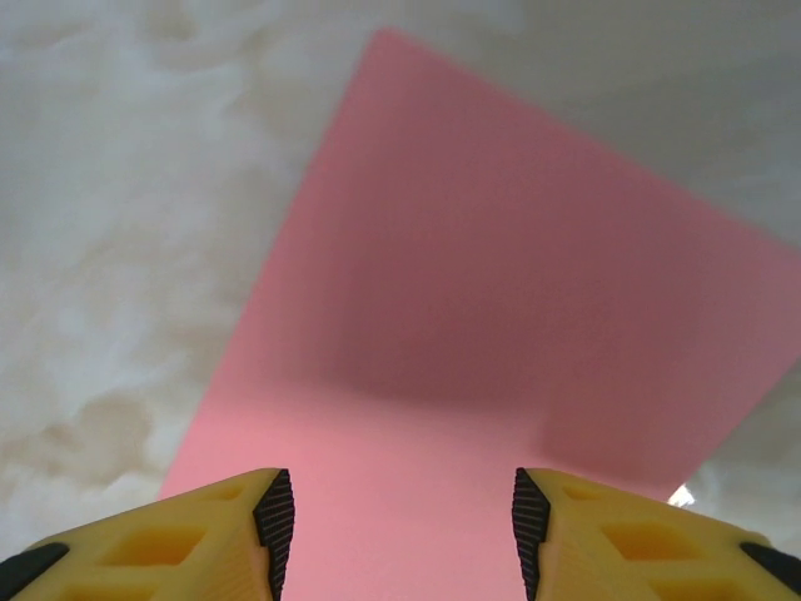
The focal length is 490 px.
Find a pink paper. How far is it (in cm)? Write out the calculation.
Position in the image: (488, 299)
Edge pixels: (261, 274), (671, 490)
Size in pixels = sqrt((671 - 261)^2 + (490 - 274)^2) = 463 px
True size: about 9.9 cm
Depth = focal length * true size / size in pixels = 490 * 9.9 / 463 = 10.5 cm
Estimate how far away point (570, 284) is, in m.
0.097
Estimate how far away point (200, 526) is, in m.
0.070
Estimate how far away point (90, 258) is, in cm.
12.6
